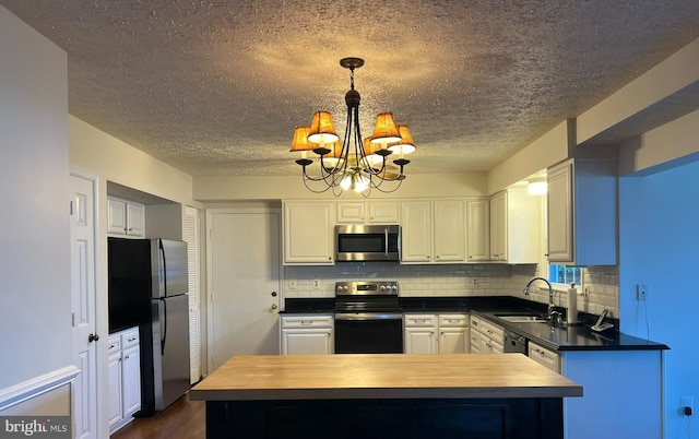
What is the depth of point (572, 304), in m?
3.924
